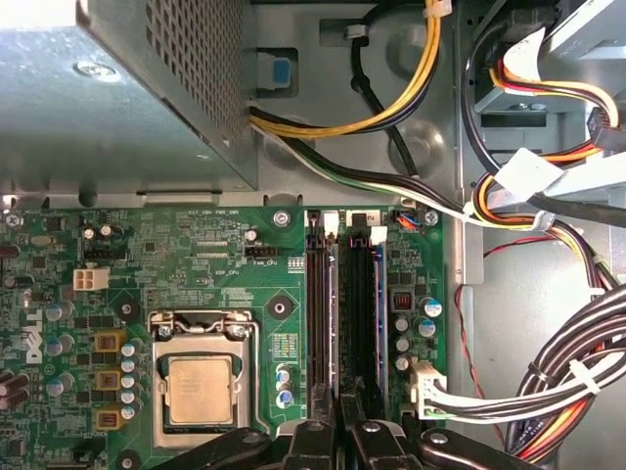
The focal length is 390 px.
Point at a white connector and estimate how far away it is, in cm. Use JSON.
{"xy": [425, 383], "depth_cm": 16.5}
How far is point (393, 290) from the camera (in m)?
0.18
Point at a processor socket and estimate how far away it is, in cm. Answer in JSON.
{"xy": [201, 376], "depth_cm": 18.3}
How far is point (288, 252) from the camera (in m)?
0.19
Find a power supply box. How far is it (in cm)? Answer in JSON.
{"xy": [128, 88], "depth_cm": 7.0}
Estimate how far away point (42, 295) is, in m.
0.19
